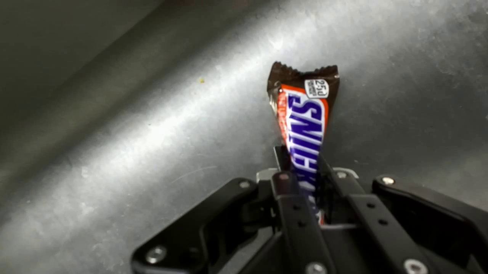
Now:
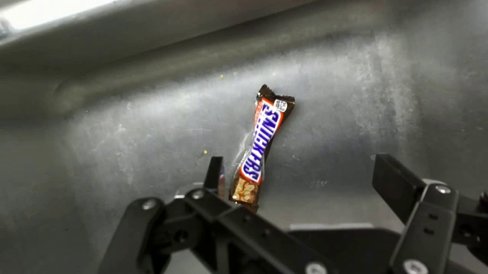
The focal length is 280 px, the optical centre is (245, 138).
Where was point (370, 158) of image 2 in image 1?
[485, 119]
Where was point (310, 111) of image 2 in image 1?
[357, 81]
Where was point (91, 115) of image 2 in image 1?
[38, 204]
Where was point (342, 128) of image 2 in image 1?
[420, 89]
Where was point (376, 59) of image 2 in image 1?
out of view
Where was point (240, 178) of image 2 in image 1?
hidden
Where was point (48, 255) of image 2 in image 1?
out of view
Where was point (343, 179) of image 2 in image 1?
[451, 170]
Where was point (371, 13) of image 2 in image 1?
out of view
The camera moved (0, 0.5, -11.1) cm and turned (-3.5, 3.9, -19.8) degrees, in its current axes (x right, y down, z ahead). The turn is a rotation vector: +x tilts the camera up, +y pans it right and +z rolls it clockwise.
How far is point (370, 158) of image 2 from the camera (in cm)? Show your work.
Match in image 1: (485, 119)
Lens distortion: small
With the camera's turn undone = (485, 119) rotated by (3.5, -3.9, 19.8) degrees = (449, 178)
Shift in x = 449 − 370 = 79 px
Pixels from centre = 449 − 245 = 204 px
Depth = (focal length × move right − pixels from centre × move ahead) / shift = (280 × 0 − 204 × (-11.1)) / 79 = (0 − (-2264.4)) / 79 = 2264.4 / 79 = 28.7 cm
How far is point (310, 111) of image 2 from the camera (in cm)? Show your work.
Match in image 1: (357, 81)
Lens distortion: small
With the camera's turn undone = (357, 81) rotated by (3.5, -3.9, 19.8) degrees = (352, 103)
Shift in x = 352 − 310 = 42 px
Pixels from centre = 352 − 245 = 107 px
Depth = (focal length × move right − pixels from centre × move ahead) / shift = (280 × 0 − 107 × (-11.1)) / 42 = (0 − (-1187.7)) / 42 = 1187.7 / 42 = 28.3 cm
